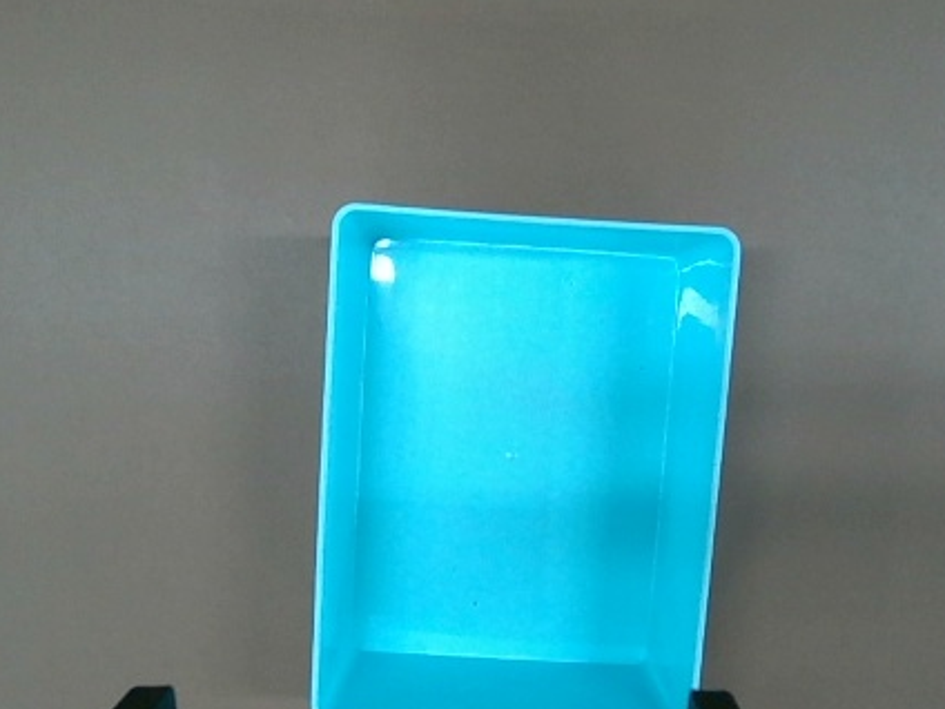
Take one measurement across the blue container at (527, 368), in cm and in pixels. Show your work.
True span ~ 24.7 cm
Opposite edges: (322, 464), (716, 486)
Span in pixels = sqrt((716 - 322)**2 + (486 - 464)**2) = 395 px
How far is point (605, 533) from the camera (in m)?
0.633
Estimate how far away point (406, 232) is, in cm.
58.1
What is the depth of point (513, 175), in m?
0.604
